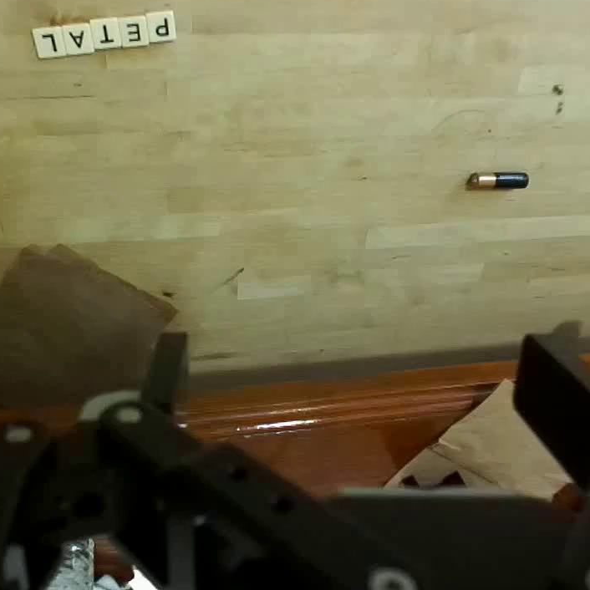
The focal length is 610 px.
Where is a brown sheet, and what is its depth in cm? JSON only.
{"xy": [64, 322], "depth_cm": 52.4}
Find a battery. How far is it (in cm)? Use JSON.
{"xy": [498, 180], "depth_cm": 53.2}
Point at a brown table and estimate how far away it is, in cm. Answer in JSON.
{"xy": [313, 430], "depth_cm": 47.2}
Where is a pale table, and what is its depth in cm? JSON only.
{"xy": [280, 155], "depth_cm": 49.0}
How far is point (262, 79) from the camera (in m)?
0.45
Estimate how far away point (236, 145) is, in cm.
47.9
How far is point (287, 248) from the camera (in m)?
0.54
